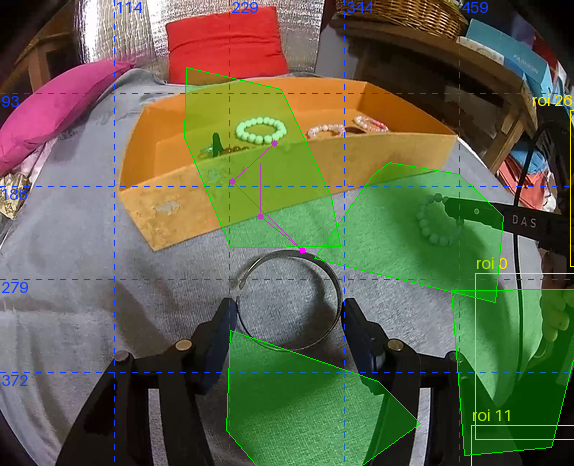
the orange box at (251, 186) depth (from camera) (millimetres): 147
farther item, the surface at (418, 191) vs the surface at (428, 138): surface at (418, 191)
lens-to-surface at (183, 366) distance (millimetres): 64
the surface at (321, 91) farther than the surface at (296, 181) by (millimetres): 127
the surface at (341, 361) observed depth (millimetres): 118
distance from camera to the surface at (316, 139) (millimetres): 136
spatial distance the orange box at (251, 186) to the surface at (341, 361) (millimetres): 128
